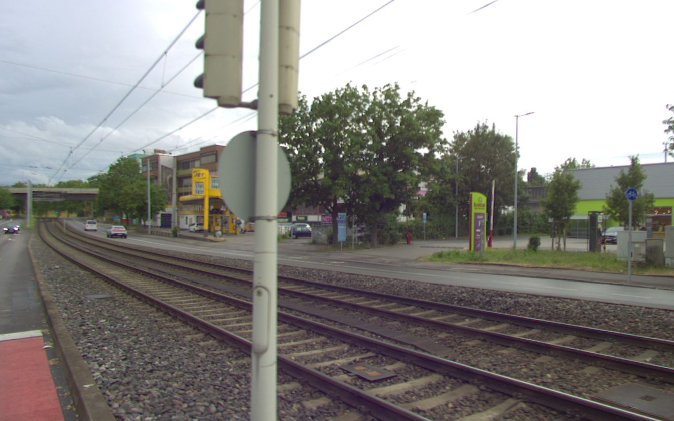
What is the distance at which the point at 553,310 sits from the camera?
9049 mm

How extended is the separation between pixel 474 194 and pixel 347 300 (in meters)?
19.8

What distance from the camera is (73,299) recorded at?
34.3 ft

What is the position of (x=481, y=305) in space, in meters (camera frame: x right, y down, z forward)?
(3.07, 1.96, 10.39)

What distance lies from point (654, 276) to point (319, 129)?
22857 millimetres

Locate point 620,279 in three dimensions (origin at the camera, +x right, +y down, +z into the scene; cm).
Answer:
(962, 228, 1628)

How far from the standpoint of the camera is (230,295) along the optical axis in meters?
13.2

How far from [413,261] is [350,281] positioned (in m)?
12.5

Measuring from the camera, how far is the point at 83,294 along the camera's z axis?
12.6 metres

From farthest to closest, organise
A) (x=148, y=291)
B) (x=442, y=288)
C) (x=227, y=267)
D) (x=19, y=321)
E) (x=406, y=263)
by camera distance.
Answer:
(x=406, y=263) > (x=227, y=267) > (x=148, y=291) > (x=442, y=288) > (x=19, y=321)

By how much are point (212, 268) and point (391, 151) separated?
56.4 ft

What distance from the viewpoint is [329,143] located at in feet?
117

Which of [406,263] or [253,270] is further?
[406,263]

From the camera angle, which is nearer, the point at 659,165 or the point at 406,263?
the point at 406,263

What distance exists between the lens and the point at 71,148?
37.2 meters

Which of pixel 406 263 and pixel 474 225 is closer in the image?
pixel 406 263

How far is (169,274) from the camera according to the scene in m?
19.1

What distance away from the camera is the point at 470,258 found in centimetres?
2449

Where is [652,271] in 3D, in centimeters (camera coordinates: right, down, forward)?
(1133, 213, 1717)

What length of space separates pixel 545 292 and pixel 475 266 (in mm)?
10520

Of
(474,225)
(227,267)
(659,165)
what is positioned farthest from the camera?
(659,165)

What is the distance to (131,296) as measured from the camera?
42.6 feet

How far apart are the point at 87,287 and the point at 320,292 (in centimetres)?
634
